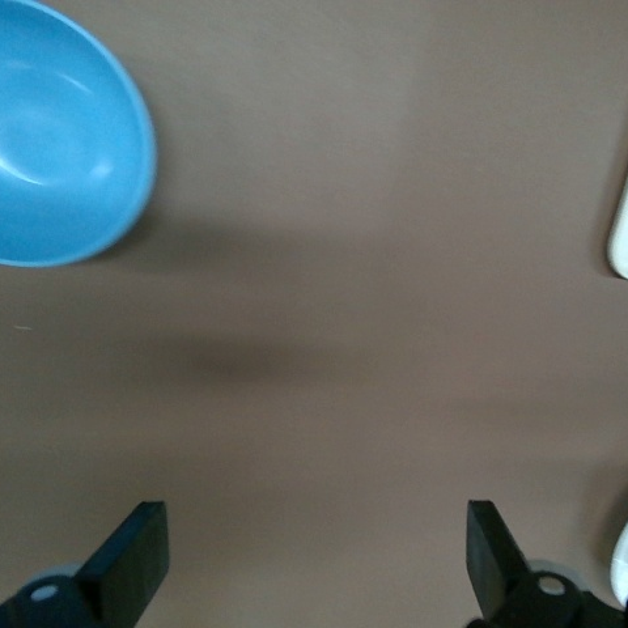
In the wrist camera frame, the gripper points at the blue bowl seen at (42, 138) by going up.
Centering the tool tip on the blue bowl seen at (42, 138) calls for a sideways translation of 17.1 cm left.
